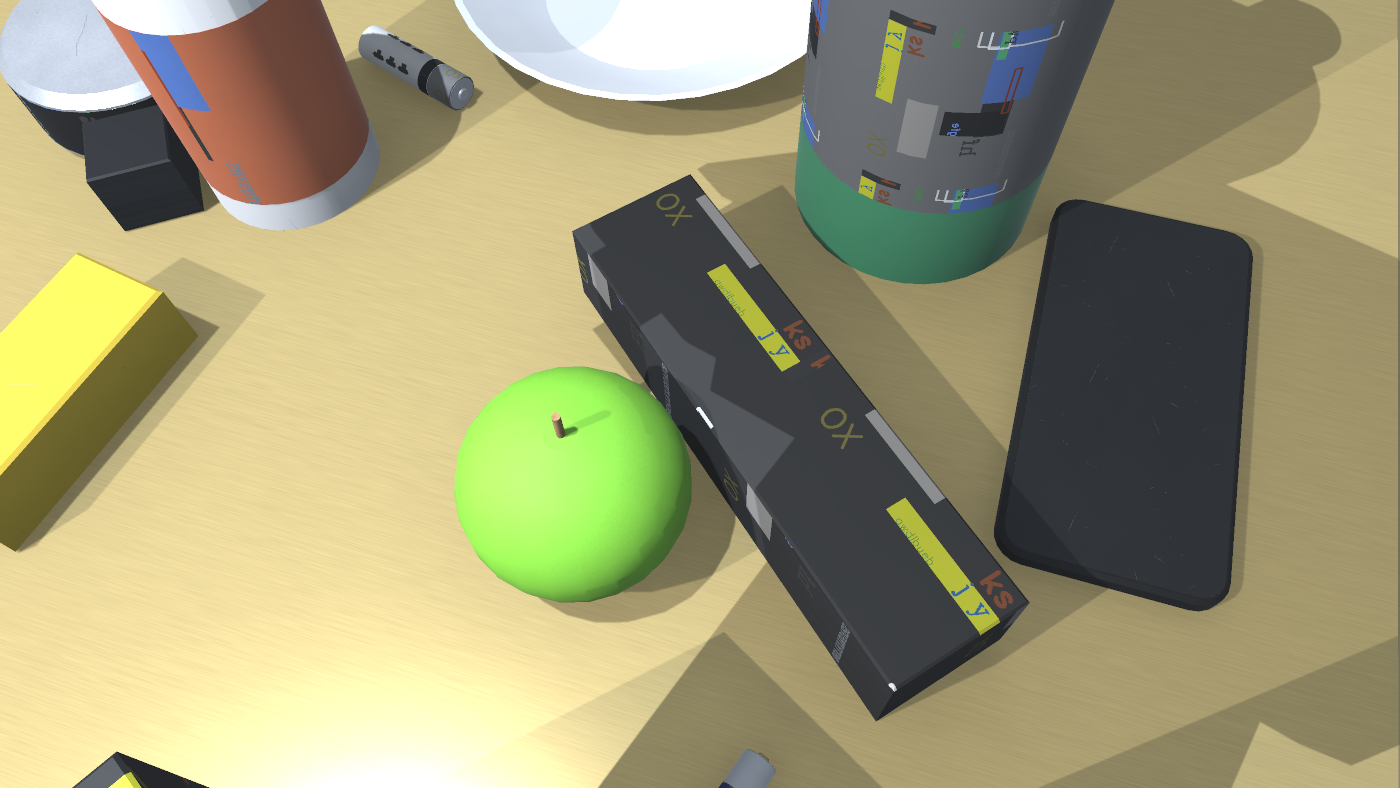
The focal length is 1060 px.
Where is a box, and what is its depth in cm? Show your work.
Pixel: (795, 448)
Edge pixels: (715, 483), (858, 386)
Span in pixels = √((858 − 715)² + (483 − 386)²) = 173 px
Real span ≈ 5.4 cm
Depth = focal length × real span / span in pixels = 1060 × 5.4 / 173 = 33.1 cm
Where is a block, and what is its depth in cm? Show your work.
Pixel: (140, 168)
Edge pixels: (126, 113), (154, 223)
Span in pixels = √((154 − 126)² + (223 − 113)²) = 114 px
Real span ≈ 4.0 cm
Depth = focal length × real span / span in pixels = 1060 × 4.0 / 114 = 37.2 cm
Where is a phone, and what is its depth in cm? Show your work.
Pixel: (1131, 407)
Edge pixels: (1021, 383), (1241, 424)
Span in pixels = √((1241 − 1021)² + (424 − 383)²) = 224 px
Real span ≈ 7.0 cm
Depth = focal length × real span / span in pixels = 1060 × 7.0 / 224 = 33.1 cm
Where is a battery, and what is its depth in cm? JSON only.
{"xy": [416, 67], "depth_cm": 42.0}
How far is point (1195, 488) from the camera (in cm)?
33.3
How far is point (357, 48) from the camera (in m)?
0.444
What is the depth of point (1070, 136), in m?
0.415
